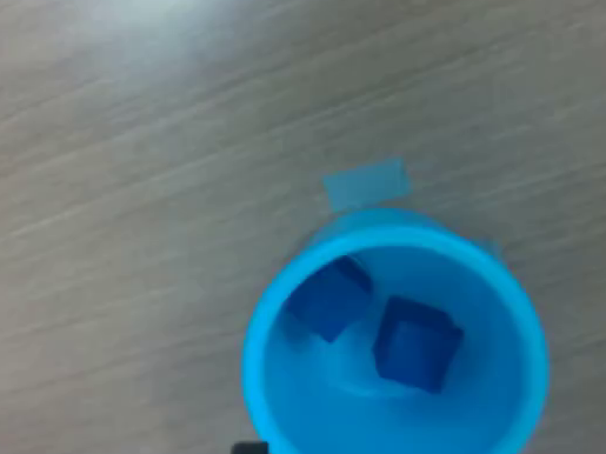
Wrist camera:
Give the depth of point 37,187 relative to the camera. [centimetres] 30.1 cm
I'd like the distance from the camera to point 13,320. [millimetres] 317 mm
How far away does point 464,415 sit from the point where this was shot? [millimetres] 268 mm
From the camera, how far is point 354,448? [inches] 10.6 in
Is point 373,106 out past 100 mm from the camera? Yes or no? yes
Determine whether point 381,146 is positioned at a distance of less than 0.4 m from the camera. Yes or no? yes
